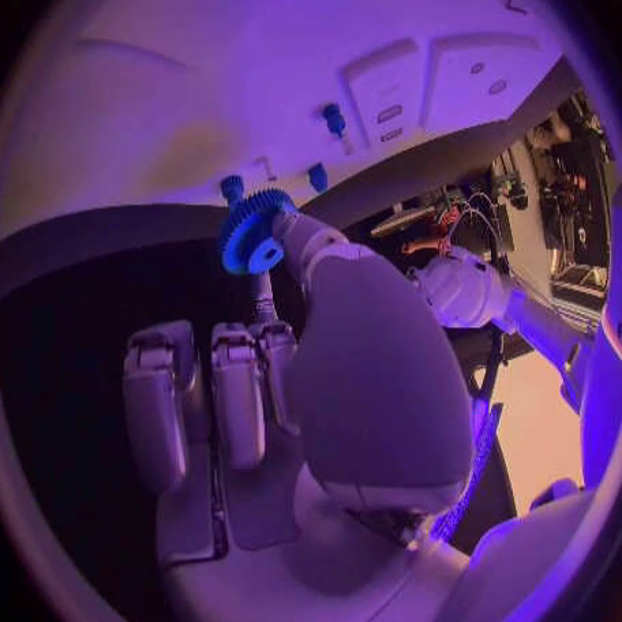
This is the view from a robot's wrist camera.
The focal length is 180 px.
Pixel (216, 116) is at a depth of 8 cm.
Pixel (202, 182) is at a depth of 13 cm.
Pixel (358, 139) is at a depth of 16 cm.
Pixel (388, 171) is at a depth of 26 cm.
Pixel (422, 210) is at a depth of 121 cm.
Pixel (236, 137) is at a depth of 10 cm.
